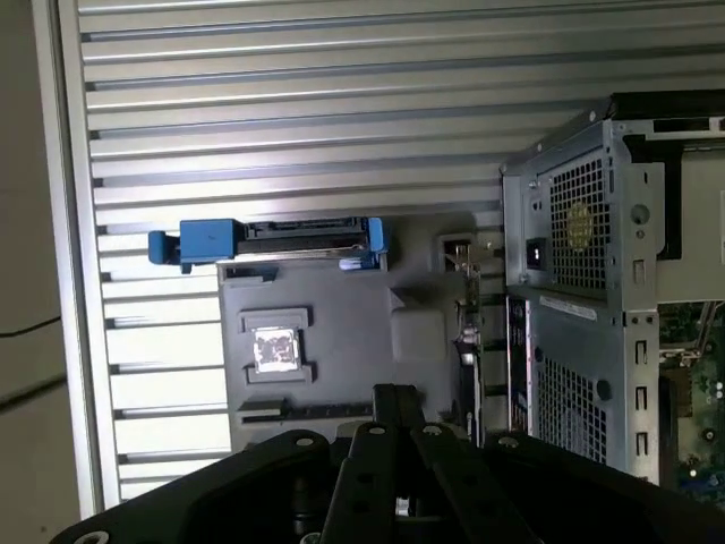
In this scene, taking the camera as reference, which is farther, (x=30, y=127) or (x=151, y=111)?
(x=30, y=127)

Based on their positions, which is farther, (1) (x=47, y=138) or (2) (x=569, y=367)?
(1) (x=47, y=138)

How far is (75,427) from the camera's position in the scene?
37.8 cm

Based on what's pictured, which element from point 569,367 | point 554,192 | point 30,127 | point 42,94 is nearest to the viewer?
point 569,367

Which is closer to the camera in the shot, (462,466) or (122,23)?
(462,466)

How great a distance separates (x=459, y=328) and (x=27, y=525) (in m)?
1.483

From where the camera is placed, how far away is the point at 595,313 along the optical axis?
0.231 m

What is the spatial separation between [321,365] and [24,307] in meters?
1.189

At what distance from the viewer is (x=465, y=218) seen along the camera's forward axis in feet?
1.224

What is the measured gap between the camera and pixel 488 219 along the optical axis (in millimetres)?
375

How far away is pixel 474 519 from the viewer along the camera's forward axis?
0.252 feet

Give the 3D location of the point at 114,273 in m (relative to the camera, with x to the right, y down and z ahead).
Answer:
(-0.210, -0.003, 0.376)

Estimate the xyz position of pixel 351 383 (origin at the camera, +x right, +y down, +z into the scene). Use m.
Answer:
(-0.010, 0.088, 0.372)

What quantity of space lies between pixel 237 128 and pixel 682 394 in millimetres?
433

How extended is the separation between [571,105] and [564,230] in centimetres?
14.4

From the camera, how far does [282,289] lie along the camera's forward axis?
0.368m

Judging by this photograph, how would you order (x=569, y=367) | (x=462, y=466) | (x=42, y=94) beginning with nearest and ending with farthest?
(x=462, y=466) → (x=569, y=367) → (x=42, y=94)

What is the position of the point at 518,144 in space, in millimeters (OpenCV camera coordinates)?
(129, -111, 372)

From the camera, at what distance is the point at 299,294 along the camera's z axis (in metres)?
0.368

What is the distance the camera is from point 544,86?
0.371 metres

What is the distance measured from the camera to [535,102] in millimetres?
371

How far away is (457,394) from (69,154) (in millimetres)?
372

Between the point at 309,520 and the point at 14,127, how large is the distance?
4.788ft
